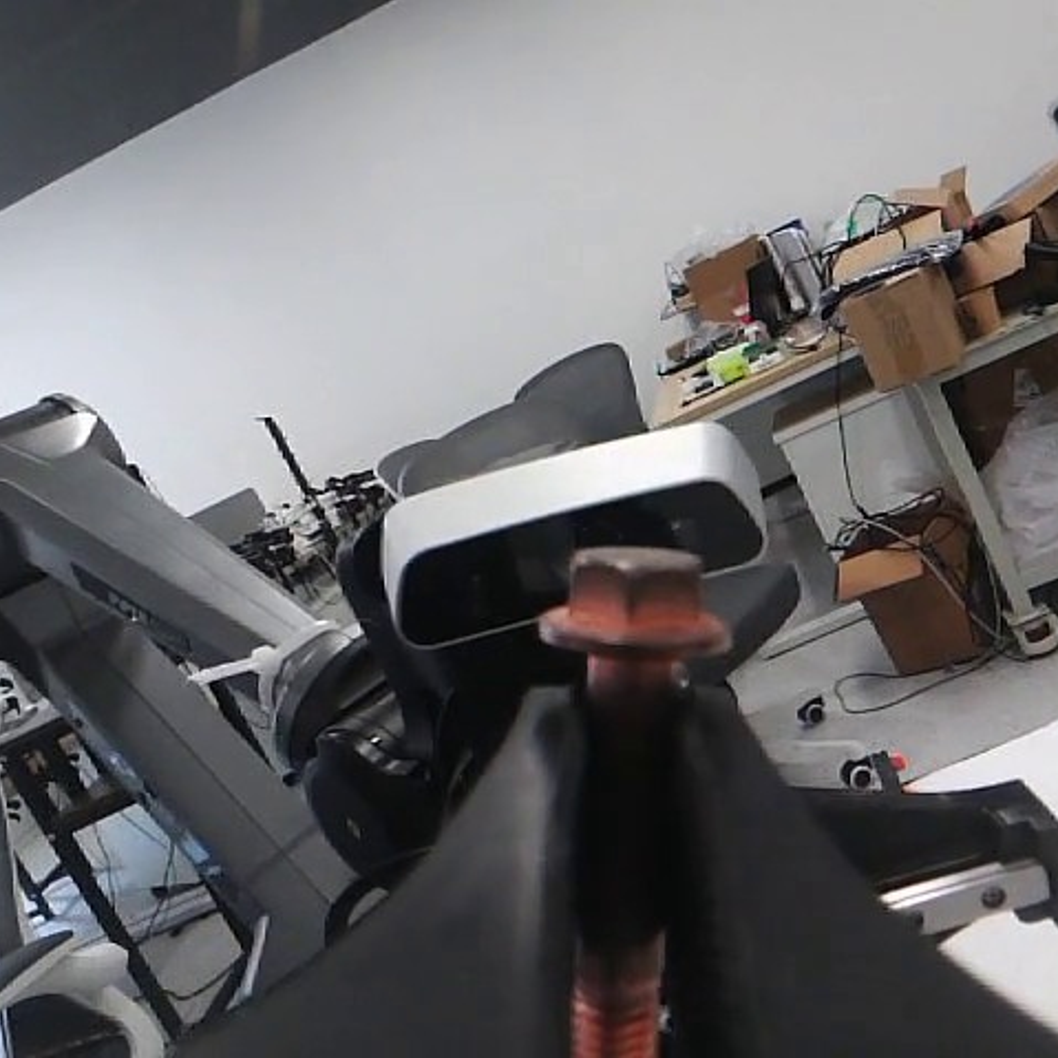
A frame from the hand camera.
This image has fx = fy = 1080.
[request] Do you know how wide the box @ <906, 328> is? A rough figure will do.
[reply] Around 19 centimetres across.
[request] Based on this photo, what's the distance between the copper bolt @ <635, 615> and the box @ <906, 328>? A rough figure will do.
[reply] ~198 centimetres
[request] How far off is the box @ <906, 328> from whoever took this picture? A rough figure will do.
[reply] 199 centimetres.
[request] what is distance of the copper bolt @ <635, 615> to the camera
A rough figure will do.
[reply] 10 centimetres.
